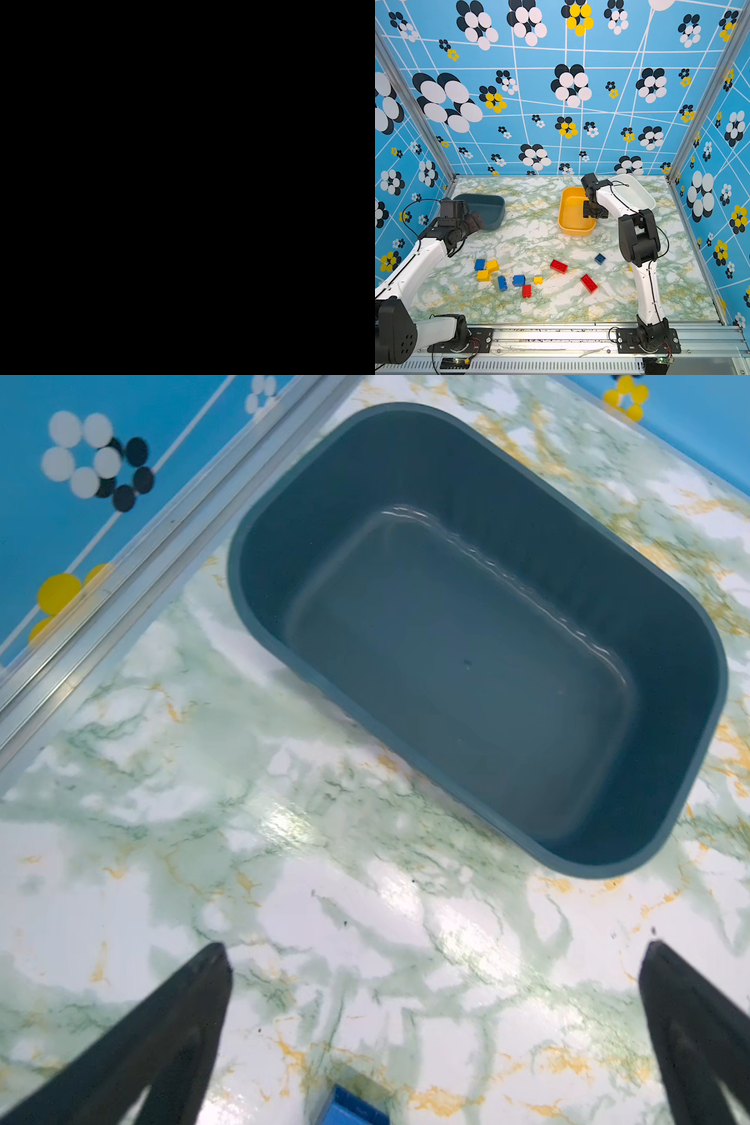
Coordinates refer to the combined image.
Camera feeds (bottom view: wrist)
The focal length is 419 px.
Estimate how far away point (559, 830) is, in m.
0.253
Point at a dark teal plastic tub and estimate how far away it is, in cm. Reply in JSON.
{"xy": [273, 545], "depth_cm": 21.9}
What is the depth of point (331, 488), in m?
0.237
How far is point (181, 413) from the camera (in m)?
0.288
